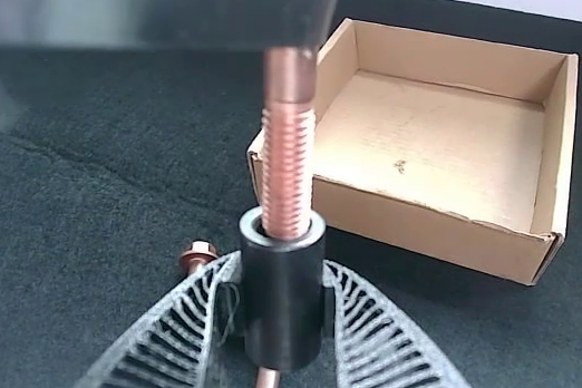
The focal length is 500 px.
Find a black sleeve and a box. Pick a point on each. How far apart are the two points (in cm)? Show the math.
Black sleeve: at (280, 300), depth ≈ 11.6 cm
Box: at (558, 136), depth ≈ 28.0 cm
Difference across the image ≈ 15.8 cm
Depth difference = 28.0 − 11.6 = 16.4 cm
Distance = √(difference across the image² + depth difference²) = √(15.8² + 16.4²) = 22.8 cm
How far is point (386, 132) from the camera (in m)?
0.34
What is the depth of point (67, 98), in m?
0.39
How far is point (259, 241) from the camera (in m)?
0.11
